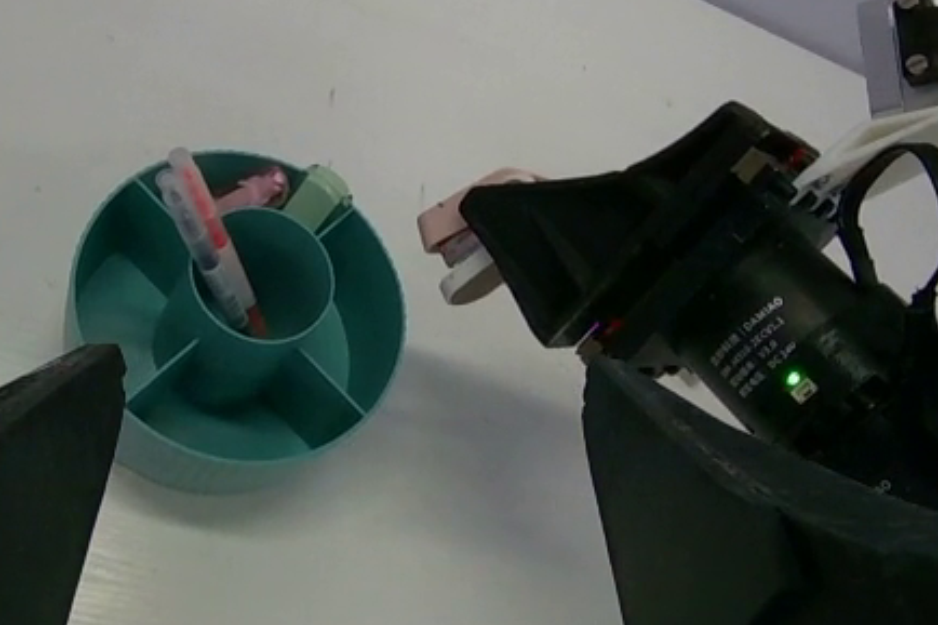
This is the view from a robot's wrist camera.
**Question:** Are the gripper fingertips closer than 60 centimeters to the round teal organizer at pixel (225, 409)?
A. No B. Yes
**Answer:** B

